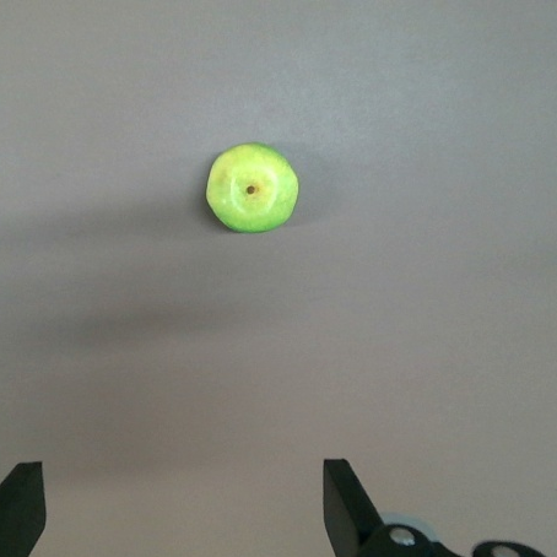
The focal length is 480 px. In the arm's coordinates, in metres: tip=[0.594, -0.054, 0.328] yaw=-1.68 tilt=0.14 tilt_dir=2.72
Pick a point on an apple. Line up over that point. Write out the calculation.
Apple: at (252, 184)
Where the gripper would land: (215, 273)
Gap right in the image ≈ 0.033 m
Gap up in the image ≈ 0.089 m
Image right, in the arm's axes = (cos(yaw), sin(yaw)) = (cos(-1.68), sin(-1.68)) = (-0.109, -0.994)
Image up, in the arm's axes = (-sin(yaw), cos(yaw)) = (0.994, -0.109)
Move = gap right × image right + gap up × image up = 0.033 × (-0.109, -0.994) + 0.089 × (0.994, -0.109) = (0.085, -0.043) m
New position = tip + move = (0.594, -0.054) + (0.085, -0.043) = (0.679, -0.097) m
Length of the move = √(0.085² + (-0.043)²) = 0.095 m
Lined up before the move (within 0.02 m)? 0.095 ≥ 0.02, so no
